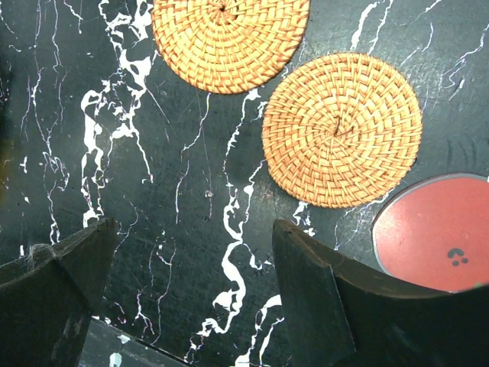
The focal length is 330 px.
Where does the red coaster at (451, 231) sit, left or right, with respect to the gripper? right
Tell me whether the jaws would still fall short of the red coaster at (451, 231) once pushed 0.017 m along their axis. yes
